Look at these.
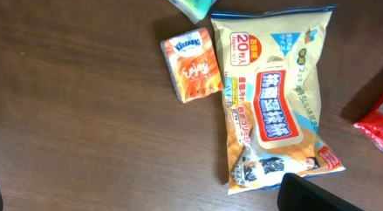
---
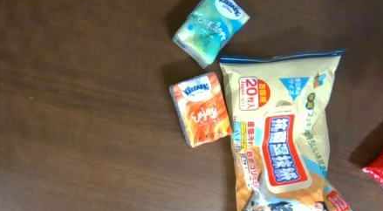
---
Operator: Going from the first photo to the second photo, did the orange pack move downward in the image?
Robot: Yes.
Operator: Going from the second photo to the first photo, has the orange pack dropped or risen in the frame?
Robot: Risen.
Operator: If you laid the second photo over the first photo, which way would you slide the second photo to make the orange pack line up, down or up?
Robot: Up.
